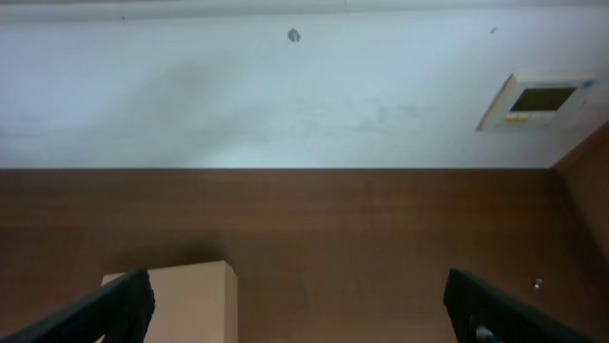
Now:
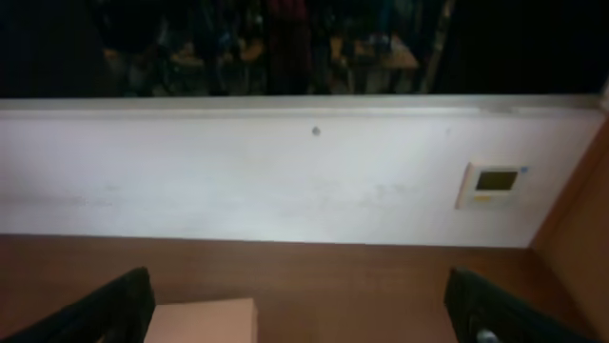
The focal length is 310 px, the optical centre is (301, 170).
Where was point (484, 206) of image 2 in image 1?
[515, 128]
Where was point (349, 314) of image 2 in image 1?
[339, 259]
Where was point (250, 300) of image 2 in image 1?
[222, 262]
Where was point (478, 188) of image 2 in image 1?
[514, 108]
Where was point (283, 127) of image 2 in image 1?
[242, 30]
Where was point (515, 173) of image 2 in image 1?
[572, 90]
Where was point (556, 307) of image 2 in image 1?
[571, 242]
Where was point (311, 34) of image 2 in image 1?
out of view
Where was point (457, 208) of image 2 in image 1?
[479, 130]
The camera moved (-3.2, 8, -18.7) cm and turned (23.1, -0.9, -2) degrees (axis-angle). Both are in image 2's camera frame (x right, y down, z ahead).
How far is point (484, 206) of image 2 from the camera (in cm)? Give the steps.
In image 1: (515, 128)
Lens distortion: small
Corrected for the turn = (515, 128) rotated by (-23.1, 0.9, 2) degrees = (529, 264)
Shift in y = 264 − 206 = 58 px
Pixels from centre = 264 − 170 = 94 px
Depth = (focal length × move down − pixels from centre × move ahead) ÷ shift = (310 × 8 − 94 × (-18.7)) ÷ 58 = (2480 − (-1757.8)) ÷ 58 = 4237.8 ÷ 58 = 73.1 cm
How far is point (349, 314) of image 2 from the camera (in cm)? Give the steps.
In image 1: (339, 259)
Lens distortion: small
Corrected for the turn = (339, 259) rotated by (-23.1, 0.9, 2) degrees = (347, 424)
Shift in y = 424 − 314 = 110 px
Pixels from centre = 424 − 170 = 254 px
Depth = (focal length × move down − pixels from centre × move ahead) ÷ shift = (310 × 8 − 254 × (-18.7)) ÷ 110 = (2480 − (-4749.8)) ÷ 110 = 7229.8 ÷ 110 = 65.7 cm
